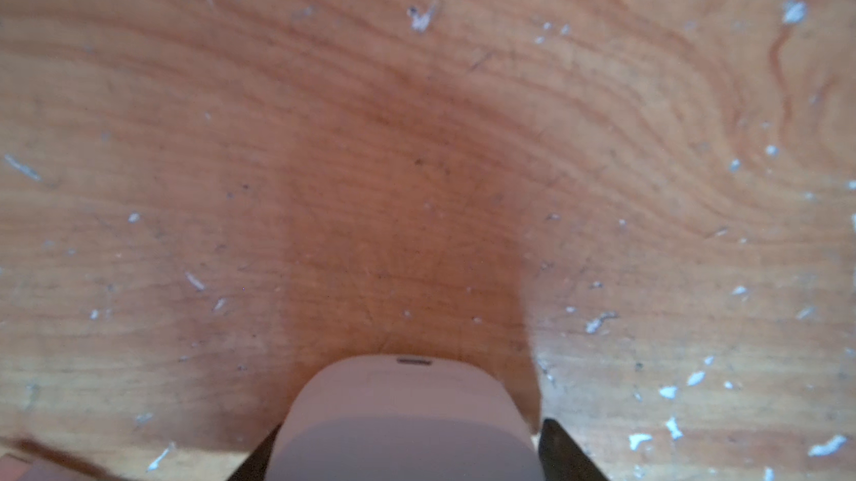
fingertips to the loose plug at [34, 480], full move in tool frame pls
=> 9.7 cm left, 0.3 cm down and 0.9 cm back
